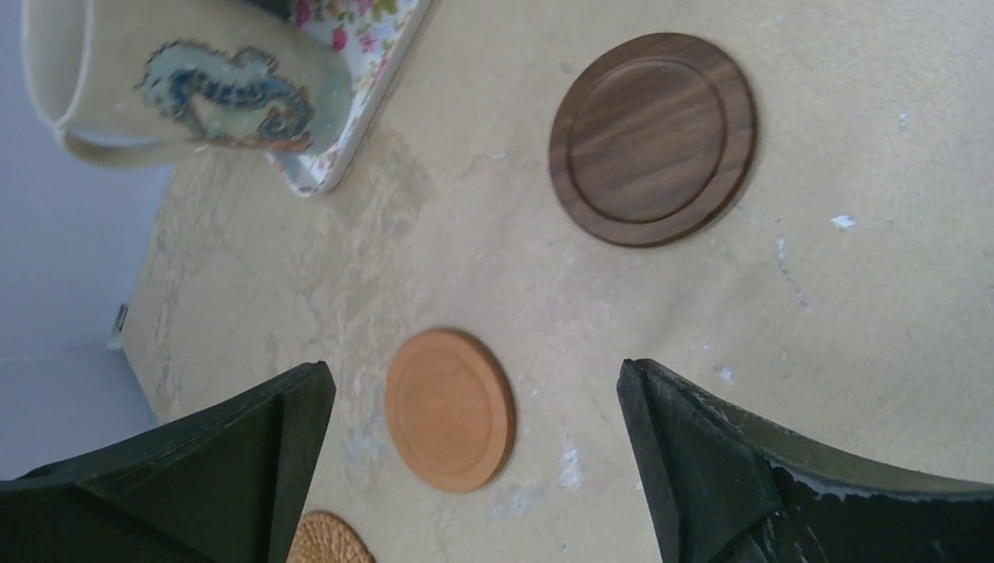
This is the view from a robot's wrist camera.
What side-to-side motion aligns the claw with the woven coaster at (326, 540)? left 11.4 centimetres
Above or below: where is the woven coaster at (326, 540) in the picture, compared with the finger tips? below
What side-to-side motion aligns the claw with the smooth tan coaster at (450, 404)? left 2.2 centimetres
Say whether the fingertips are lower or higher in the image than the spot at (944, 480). higher
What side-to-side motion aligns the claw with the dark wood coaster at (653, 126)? right 7.1 centimetres
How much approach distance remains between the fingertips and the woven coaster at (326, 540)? 2.1 centimetres
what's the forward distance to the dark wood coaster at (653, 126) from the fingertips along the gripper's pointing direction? 11.1 centimetres
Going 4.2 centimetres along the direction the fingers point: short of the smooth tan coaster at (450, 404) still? yes
